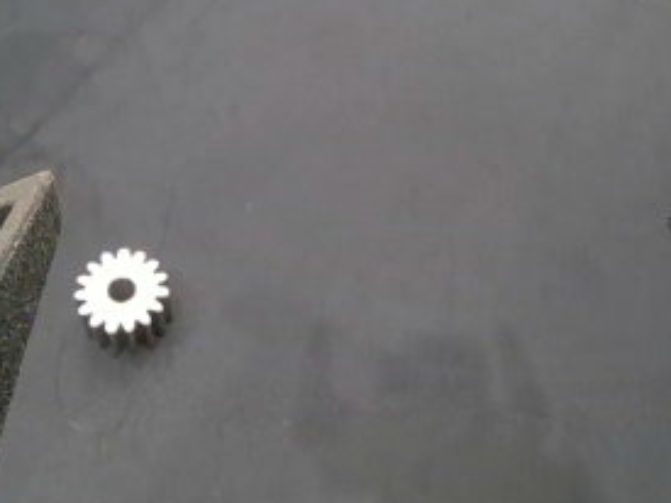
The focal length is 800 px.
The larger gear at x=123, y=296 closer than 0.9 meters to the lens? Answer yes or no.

Yes.

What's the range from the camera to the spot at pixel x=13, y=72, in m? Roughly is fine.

0.54 meters from the camera.

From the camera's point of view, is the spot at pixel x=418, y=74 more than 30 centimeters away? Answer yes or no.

Yes.

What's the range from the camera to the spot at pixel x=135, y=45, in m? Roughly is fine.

It's 0.56 meters away.

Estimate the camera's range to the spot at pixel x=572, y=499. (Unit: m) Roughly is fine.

The depth is 0.43 meters.

